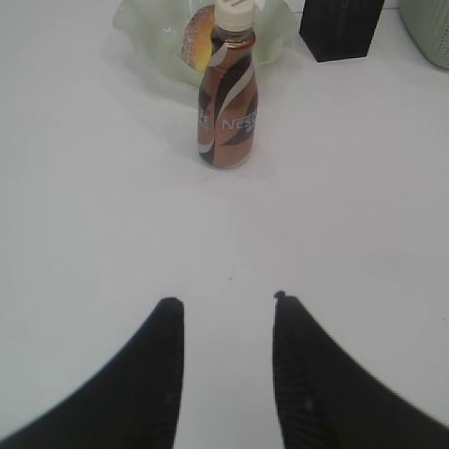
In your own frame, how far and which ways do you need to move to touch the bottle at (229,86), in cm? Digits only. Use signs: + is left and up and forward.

-0.4, 2.8, 31.4

